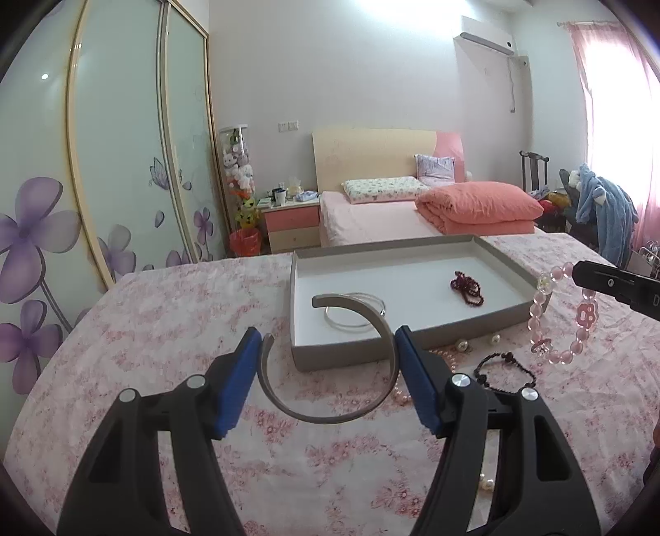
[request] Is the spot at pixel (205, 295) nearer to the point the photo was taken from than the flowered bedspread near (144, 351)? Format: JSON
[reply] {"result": false}
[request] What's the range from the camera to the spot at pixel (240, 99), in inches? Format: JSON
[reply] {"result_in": 70.3}
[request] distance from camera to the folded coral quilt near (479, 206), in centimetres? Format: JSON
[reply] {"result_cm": 112.4}
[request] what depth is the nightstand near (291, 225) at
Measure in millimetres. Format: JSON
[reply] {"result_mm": 2026}
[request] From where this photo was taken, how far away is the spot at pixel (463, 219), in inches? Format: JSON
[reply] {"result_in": 45.0}
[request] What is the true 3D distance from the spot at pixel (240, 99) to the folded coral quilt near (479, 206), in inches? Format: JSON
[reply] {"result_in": 81.5}
